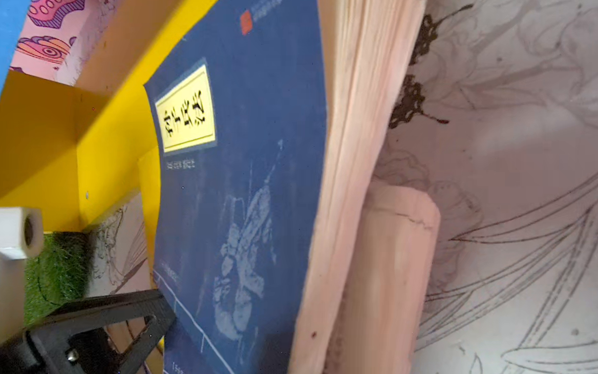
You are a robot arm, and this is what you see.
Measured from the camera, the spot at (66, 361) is 0.180 m away.
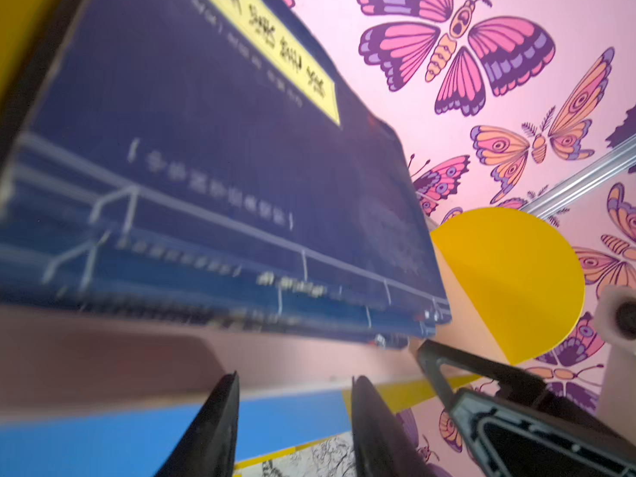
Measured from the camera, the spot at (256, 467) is 0.500 m away.
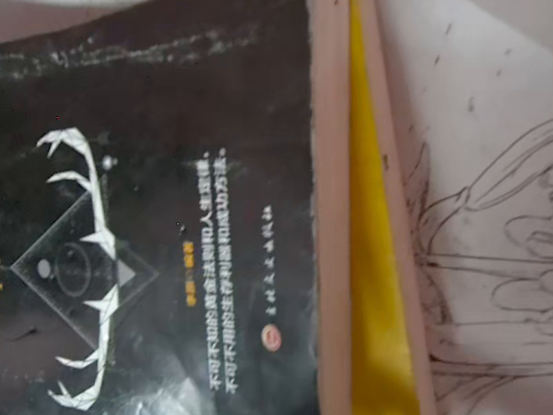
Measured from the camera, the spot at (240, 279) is 0.120 m away.
